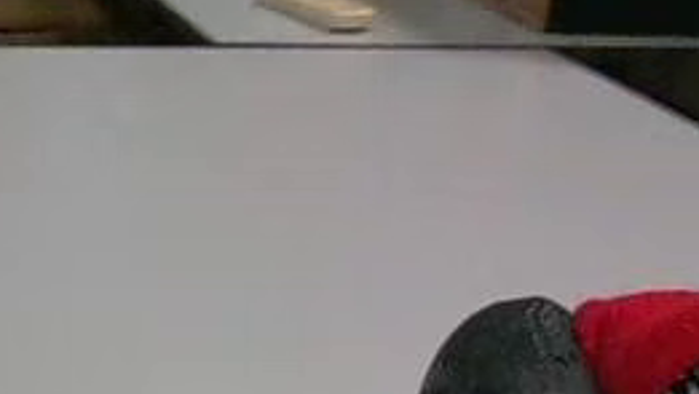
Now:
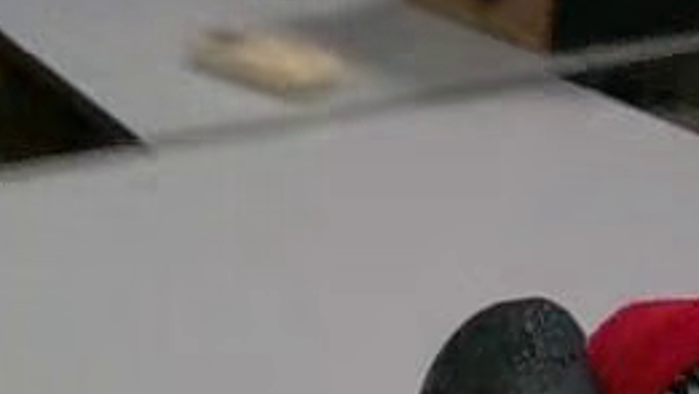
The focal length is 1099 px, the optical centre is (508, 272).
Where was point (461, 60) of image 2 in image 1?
[475, 29]
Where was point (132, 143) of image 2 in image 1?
[207, 48]
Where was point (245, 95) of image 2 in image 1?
[298, 28]
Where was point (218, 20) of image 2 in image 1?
out of view
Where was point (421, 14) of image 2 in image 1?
out of view
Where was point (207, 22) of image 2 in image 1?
out of view
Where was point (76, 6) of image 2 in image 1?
out of view
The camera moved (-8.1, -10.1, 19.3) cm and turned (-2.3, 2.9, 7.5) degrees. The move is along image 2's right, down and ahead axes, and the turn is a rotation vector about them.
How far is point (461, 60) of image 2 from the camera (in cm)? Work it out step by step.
Same point in image 1: (475, 29)
Lens distortion: small
Without the rotation = (475, 29) rotated by (2.3, -2.9, -7.5) degrees = (384, -8)
Disparity in x = 384 − 461 = -77 px
Pixels from centre = 384 − 508 = -124 px
Depth = (focal length × move right − pixels from centre × move ahead) ÷ disparity = (1099 × (-8.1) − (-124) × 19.3) ÷ (-77) = (-8901.9 − (-2393.2)) ÷ (-77) = -6508.7 ÷ (-77) = 84.5 cm
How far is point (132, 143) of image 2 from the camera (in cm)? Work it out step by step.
Same point in image 1: (207, 48)
Lens distortion: small
Without the rotation = (207, 48) rotated by (2.3, -2.9, -7.5) degrees = (113, 44)
Disparity in y = 44 − 143 = -99 px
Pixels from centre = 44 − 272 = -228 px
Depth = (focal length × move down − pixels from centre × move ahead) ÷ disparity = (1099 × (-10.1) − (-228) × 19.3) ÷ (-99) = (-11099.9 − (-4400.4)) ÷ (-99) = -6699.5 ÷ (-99) = 67.7 cm
